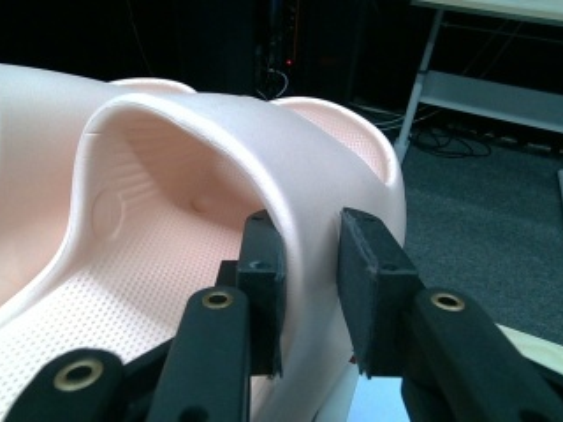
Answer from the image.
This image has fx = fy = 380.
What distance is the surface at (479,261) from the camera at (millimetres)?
I'd estimate 1385 millimetres.
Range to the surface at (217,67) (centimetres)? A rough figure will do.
Depth: 153 centimetres.
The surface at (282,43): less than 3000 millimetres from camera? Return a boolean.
True
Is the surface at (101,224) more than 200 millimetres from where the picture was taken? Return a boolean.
False
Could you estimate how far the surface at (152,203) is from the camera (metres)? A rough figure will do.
Maybe 0.14 metres.
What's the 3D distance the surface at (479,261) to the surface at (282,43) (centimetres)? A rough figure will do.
Roughly 128 centimetres in a straight line.
